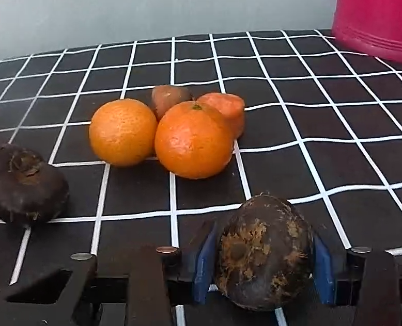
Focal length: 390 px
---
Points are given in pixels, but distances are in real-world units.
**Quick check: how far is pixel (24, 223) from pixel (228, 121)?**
5.0 inches.

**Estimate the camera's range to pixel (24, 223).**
7.0 inches.

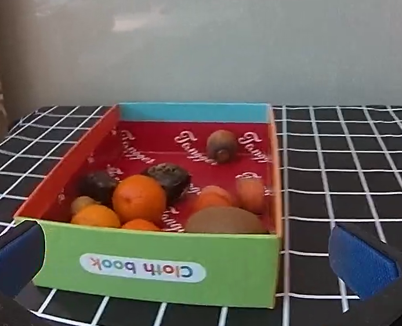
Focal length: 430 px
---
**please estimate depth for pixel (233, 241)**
9.3 inches.

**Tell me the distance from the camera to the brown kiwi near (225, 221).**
11.0 inches.

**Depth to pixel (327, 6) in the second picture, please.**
23.0 inches.

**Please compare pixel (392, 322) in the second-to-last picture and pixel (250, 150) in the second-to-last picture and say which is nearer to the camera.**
Pixel (392, 322) in the second-to-last picture.

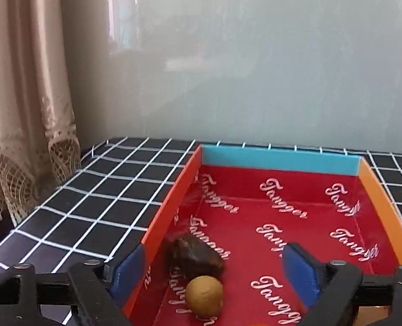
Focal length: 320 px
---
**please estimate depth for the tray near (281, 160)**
12.1 inches.

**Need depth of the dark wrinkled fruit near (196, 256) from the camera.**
8.1 inches.

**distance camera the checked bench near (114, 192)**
14.0 inches.

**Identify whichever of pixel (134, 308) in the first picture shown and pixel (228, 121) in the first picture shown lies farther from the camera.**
Pixel (228, 121) in the first picture shown.

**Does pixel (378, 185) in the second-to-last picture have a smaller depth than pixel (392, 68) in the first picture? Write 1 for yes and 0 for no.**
0

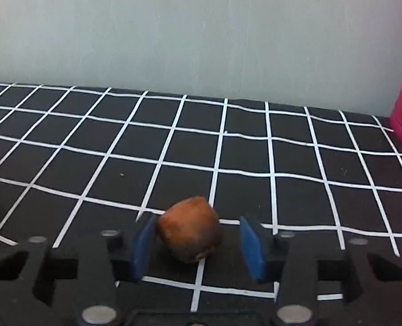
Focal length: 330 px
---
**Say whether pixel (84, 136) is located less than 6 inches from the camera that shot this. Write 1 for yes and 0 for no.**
0

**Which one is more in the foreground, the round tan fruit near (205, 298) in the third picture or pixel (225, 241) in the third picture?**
The round tan fruit near (205, 298) in the third picture.

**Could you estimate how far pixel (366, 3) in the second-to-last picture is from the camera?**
15.5 inches.

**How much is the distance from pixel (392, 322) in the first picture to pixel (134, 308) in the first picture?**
2.0 inches.

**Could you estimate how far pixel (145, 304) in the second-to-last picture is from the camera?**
6.9 inches.

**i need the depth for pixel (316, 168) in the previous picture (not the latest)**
11.9 inches.

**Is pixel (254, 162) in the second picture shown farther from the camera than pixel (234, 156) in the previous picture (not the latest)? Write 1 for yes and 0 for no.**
1

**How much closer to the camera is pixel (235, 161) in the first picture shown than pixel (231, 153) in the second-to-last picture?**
3.6 inches.

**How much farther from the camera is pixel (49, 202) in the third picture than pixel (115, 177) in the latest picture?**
4.6 inches.

